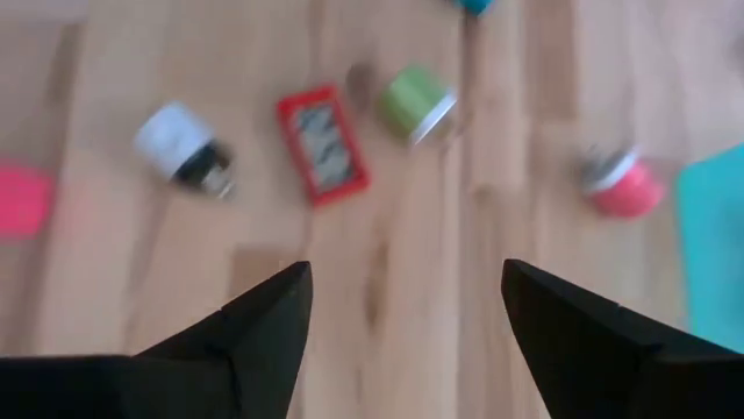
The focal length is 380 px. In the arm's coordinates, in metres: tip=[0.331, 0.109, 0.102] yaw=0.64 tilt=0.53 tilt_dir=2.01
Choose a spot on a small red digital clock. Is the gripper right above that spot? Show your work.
Small red digital clock: pixel (321, 140)
Going straight down, the gripper lands at: (375, 271)
Error right in the picture ≈ -0.033 m
Error up in the picture ≈ 0.073 m
Picture right, in the arm's axes = (cos(yaw), sin(yaw)) = (cos(0.64), sin(0.64)) = (0.802, 0.597)
Picture up, in the arm's axes = (-sin(yaw), cos(yaw)) = (-0.597, 0.802)
Move = error right * picture right + error up * picture up = -0.033 * (0.802, 0.597) + 0.073 * (-0.597, 0.802) = (-0.070, 0.039) m
New position = tip + move = (0.331, 0.109) + (-0.070, 0.039) = (0.261, 0.148) m
Length of the move = sqrt((-0.070)^2 + 0.039^2) = 0.080 m
Lined up (within 0.02 m)? 0.080 >= 0.02, so no
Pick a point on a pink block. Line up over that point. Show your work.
Pink block: pixel (24, 182)
Going straight down, the gripper lands at: (375, 271)
Error right in the picture ≈ -0.173 m
Error up in the picture ≈ 0.042 m
Picture right, in the arm's axes = (cos(yaw), sin(yaw)) = (cos(0.64), sin(0.64)) = (0.802, 0.597)
Picture up, in the arm's axes = (-sin(yaw), cos(yaw)) = (-0.597, 0.802)
Move = error right * picture right + error up * picture up = -0.173 * (0.802, 0.597) + 0.042 * (-0.597, 0.802) = (-0.164, -0.070) m
New position = tip + move = (0.331, 0.109) + (-0.164, -0.070) = (0.167, 0.039) m
Length of the move = sqrt((-0.164)^2 + (-0.070)^2) = 0.178 m
Lined up to begin with (within 0.02 m)? 0.178 >= 0.02, so no
